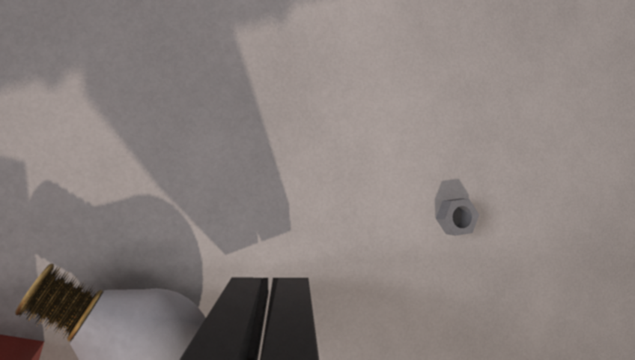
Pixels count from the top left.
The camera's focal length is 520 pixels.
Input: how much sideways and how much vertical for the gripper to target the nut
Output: 5.3 cm right / 0.5 cm up
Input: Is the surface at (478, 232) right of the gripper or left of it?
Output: Right
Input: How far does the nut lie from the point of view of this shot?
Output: About 14.7 cm
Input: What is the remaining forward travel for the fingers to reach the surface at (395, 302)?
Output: About 1.7 cm
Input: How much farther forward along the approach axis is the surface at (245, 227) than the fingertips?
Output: About 1.3 cm
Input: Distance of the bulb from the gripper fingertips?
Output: About 3.5 cm
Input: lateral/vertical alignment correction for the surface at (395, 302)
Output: 3.2 cm right / 1.5 cm down
